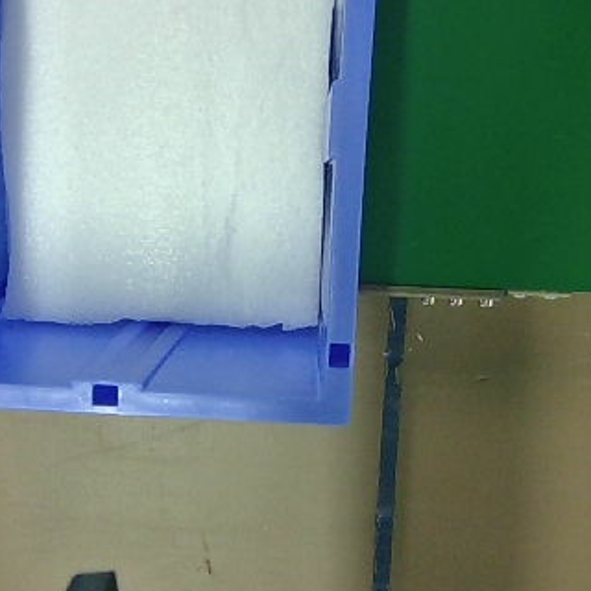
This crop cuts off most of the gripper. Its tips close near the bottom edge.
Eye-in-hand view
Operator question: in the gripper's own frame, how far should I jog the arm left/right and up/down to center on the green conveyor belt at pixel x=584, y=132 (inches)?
Right by 4.5 inches / up by 3.9 inches

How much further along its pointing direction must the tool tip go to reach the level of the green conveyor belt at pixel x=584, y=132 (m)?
Approx. 0.256 meters

